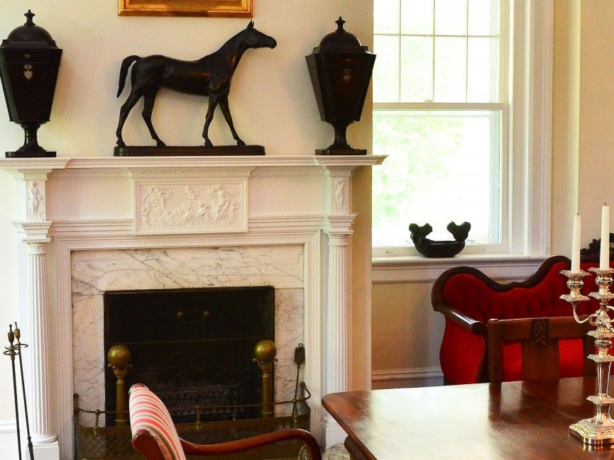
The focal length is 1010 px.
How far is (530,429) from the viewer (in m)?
2.59

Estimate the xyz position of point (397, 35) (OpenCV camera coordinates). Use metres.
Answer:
(0.47, -1.01, 5.21)

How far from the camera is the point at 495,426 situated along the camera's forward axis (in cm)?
263

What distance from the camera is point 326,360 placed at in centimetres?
460

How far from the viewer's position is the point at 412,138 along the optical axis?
17.4ft

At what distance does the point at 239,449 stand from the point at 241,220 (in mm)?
1968

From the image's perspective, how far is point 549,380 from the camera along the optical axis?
10.1 ft

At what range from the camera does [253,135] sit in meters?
4.50

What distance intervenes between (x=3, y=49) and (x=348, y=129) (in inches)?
59.4

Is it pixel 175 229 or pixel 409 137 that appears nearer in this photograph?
pixel 175 229

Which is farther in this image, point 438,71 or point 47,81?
point 438,71

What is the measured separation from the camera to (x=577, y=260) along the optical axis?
7.94ft

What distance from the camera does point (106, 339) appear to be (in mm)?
4526

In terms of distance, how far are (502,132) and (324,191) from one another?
4.14 ft

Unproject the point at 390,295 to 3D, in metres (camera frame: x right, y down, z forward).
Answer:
(0.43, 0.34, 5.26)

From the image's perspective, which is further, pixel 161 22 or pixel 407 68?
pixel 407 68

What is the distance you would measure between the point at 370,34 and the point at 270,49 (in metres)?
0.46

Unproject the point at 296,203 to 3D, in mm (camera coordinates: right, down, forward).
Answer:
(-47, -123, 4563)

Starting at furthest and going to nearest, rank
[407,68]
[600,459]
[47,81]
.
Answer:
[407,68], [47,81], [600,459]

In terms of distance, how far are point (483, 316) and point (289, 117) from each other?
143 cm

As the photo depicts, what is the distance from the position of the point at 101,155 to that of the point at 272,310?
103cm

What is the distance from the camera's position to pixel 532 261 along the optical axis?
5.36 metres

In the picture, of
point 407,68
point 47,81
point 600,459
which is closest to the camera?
point 600,459
